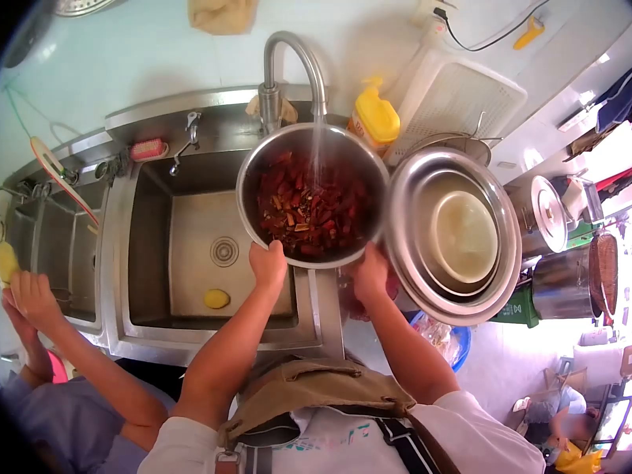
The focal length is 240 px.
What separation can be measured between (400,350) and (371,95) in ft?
1.867

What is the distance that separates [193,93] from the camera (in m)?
0.495

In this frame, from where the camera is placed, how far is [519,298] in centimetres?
118.8

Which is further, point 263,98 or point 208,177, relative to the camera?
point 208,177

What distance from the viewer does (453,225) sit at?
62.1cm

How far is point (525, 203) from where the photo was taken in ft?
3.137

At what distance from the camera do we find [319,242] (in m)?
0.568

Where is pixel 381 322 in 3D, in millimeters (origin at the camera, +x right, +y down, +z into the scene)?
(121, 163, 429)

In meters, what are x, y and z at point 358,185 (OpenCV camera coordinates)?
(0.104, -0.129, 0.592)

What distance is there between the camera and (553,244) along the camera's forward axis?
0.872m

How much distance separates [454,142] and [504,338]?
188.4 centimetres

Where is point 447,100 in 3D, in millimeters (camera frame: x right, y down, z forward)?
(408, -435, 599)

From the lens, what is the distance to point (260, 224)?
537 mm

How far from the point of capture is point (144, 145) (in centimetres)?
56.3

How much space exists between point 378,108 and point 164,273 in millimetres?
863

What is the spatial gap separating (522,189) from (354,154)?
3.907 ft

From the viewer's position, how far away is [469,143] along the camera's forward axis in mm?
612

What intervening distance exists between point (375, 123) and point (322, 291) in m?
0.429

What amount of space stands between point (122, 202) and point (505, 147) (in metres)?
1.997
